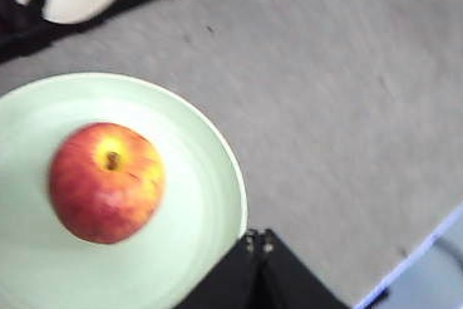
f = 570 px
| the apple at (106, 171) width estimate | 7cm |
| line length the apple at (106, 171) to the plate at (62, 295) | 9cm |
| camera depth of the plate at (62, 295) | 36cm |
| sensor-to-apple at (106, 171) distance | 35cm |
